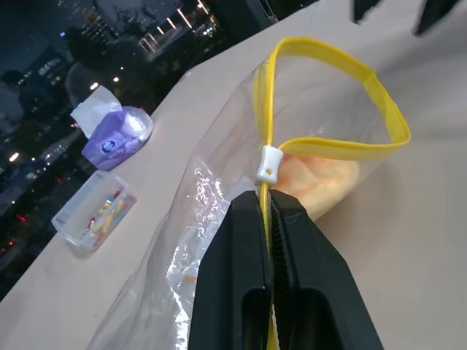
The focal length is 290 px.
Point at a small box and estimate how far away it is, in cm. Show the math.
Location: (88, 218)
Edges: (68, 241), (120, 179)
Apparent size = √((120 − 68)² + (241 − 179)²) = 81 px
Physical size ≈ 11.6 cm
Depth = focal length × physical size / apparent size = 290 × 11.6 / 81 = 41.5 cm
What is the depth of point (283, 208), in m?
0.080
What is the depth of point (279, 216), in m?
0.077
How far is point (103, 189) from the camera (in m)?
0.474
